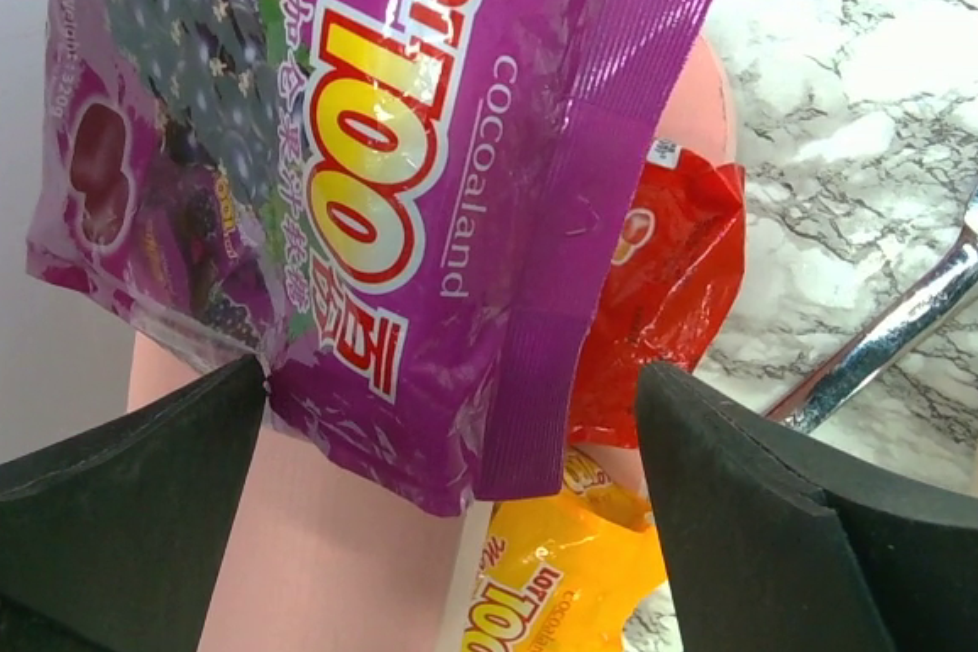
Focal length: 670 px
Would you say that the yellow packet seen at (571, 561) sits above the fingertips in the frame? Nope
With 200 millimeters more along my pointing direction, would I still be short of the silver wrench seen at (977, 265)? Nope
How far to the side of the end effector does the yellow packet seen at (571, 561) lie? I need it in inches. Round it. 2 inches right
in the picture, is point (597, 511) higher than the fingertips Nope
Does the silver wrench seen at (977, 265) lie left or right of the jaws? Right
